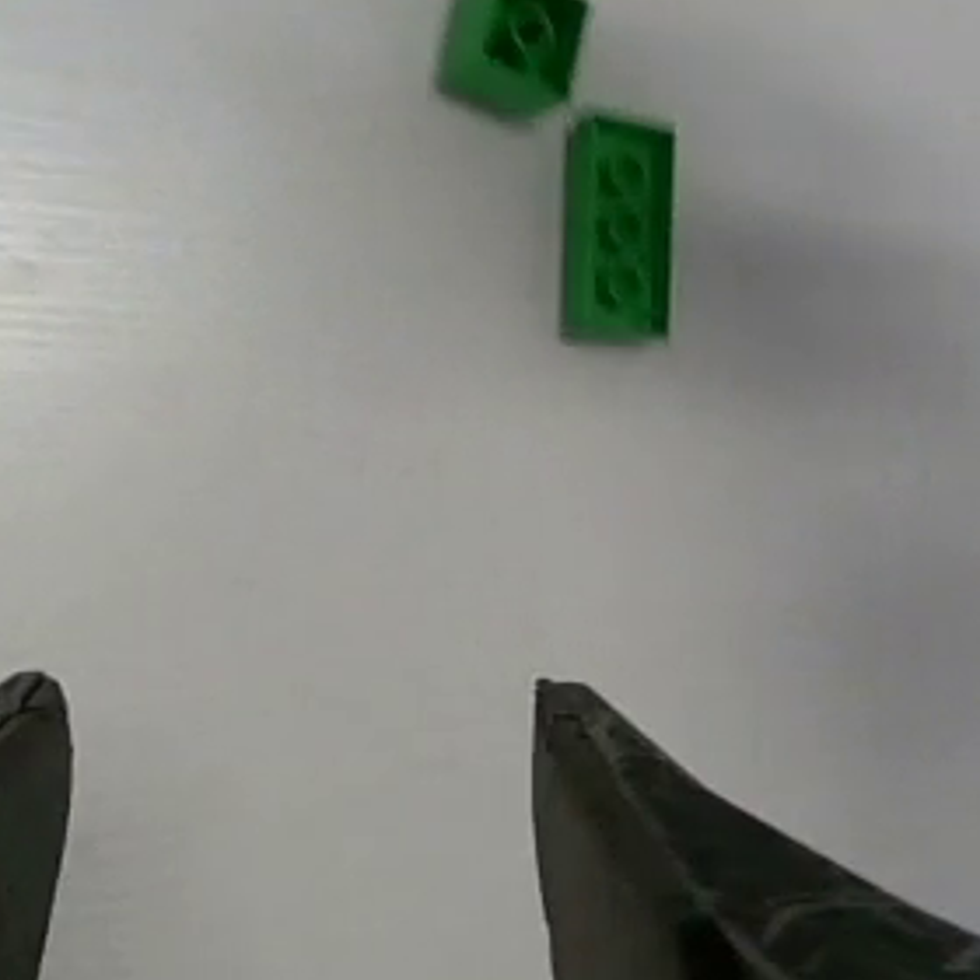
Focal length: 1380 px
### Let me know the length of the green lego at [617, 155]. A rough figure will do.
7 centimeters

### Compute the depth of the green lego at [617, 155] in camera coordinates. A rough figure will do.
40 centimeters

